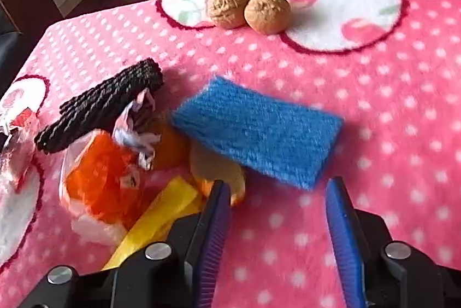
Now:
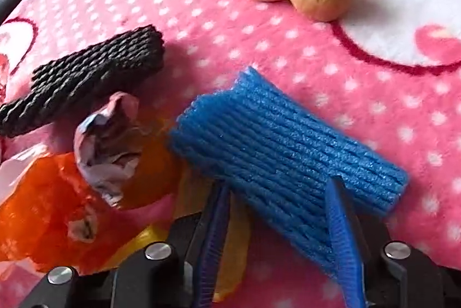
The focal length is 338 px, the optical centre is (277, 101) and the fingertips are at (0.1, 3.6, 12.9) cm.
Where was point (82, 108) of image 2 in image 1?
[114, 115]
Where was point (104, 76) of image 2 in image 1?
[128, 89]
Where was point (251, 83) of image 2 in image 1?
[219, 84]
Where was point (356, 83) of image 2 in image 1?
[302, 69]
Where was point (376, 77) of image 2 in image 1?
[315, 62]
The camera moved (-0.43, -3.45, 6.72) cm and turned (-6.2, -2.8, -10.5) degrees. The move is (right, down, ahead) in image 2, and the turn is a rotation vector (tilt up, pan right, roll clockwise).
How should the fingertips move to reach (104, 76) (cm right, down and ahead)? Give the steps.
Match in image 1: (128, 89)
Lens distortion: significant, but it mostly cancels in the depth
With the camera's turn undone = (128, 89) rotated by (6.2, 2.8, 10.5) degrees = (153, 27)
Shift in x = 153 - 104 = 49 px
Pixels from centre = 153 - 277 = -124 px
Depth = (focal length * move right - pixels from centre * move ahead) / shift = (338 * (-0.43) - (-124) * 6.72) / 49 = (-145.34 - (-833.28)) / 49 = 687.94 / 49 = 14.0 cm
Right of the camera ~ -7.9 cm
Down from the camera ~ -1.1 cm
From the fingertips = (right, down, depth) - fingertips = (-7.9, -1.1, 14.0) - (0.1, 3.6, 12.9) = (-8.0, -4.7, 1.1) cm
If I closed now, would that point be between the fingertips? no
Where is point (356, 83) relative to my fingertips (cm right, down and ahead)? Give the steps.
Match in image 1: (302, 69)
Lens distortion: small
With the camera's turn undone = (302, 69) rotated by (6.2, 2.8, 10.5) degrees = (328, 38)
Shift in y = 38 - 83 = -45 px
Pixels from centre = 38 - 101 = -63 px
Depth = (focal length * move down - pixels from centre * move ahead) / shift = (338 * (-3.45) - (-63) * 6.72) / (-45) = (-1166.1 - (-423.36)) / (-45) = -742.74 / (-45) = 16.5 cm
Right of the camera = (x - centre x) * depth / focal length = (356 - 277) * 16.5 / 338 = 3.9 cm
Down from the camera = (y - centre y) * depth / focal length = (83 - 101) * 16.5 / 338 = -0.9 cm
From the fingertips = (right, down, depth) - fingertips = (3.9, -0.9, 16.5) - (0.1, 3.6, 12.9) = (3.8, -4.5, 3.6) cm
If I closed now, would that point be between the fingertips? no
